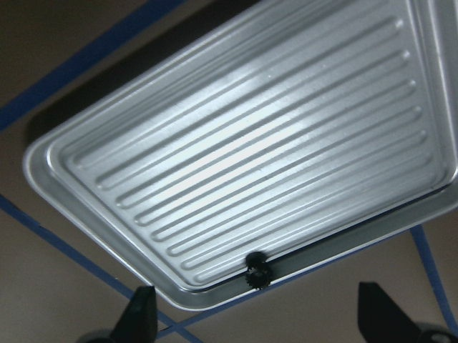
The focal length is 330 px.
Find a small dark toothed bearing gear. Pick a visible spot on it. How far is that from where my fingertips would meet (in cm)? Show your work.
Where the fingertips would meet: pixel (254, 291), depth ≈ 16.0 cm
Small dark toothed bearing gear: pixel (258, 275), depth ≈ 26.7 cm
Ahead = object depth − fingertip depth = 26.7 − 16.0 = 10.7 cm
Right of the fingertips ≈ 1.1 cm
Down from the fingertips ≈ 2.6 cm
Total distance = √(ahead² + right² + down²) = √(10.7² + 1.1² + 2.6²) = 11.1 cm
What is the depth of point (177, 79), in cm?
18.7
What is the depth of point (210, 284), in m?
0.294
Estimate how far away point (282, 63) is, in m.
0.188
